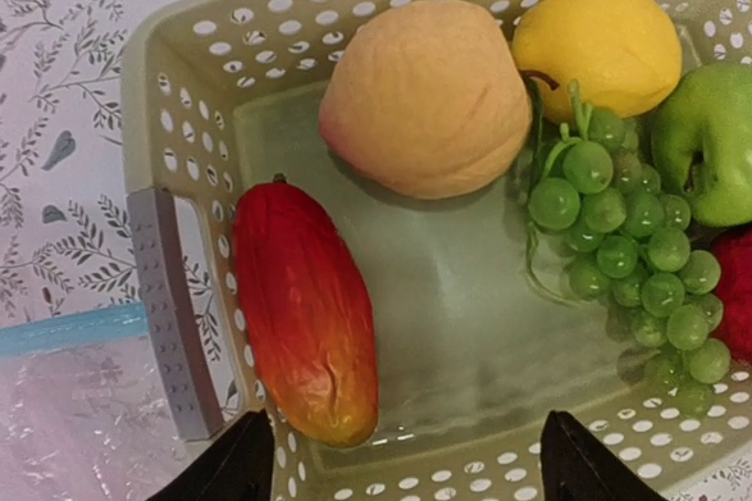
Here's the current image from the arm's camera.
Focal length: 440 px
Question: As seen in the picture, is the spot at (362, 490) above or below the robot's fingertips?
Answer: below

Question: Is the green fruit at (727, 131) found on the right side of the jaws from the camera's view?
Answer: yes

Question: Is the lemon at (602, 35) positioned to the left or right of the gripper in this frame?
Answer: right

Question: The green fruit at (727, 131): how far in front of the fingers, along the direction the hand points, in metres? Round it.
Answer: 0.08 metres

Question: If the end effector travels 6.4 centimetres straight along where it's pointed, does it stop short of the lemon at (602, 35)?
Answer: yes

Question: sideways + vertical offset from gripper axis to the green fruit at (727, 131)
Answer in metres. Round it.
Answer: 0.13 metres right, 0.06 metres up

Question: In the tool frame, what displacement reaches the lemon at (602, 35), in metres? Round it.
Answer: 0.07 metres right, 0.09 metres up, 0.10 metres forward

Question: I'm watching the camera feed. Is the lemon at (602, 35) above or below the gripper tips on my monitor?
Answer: above

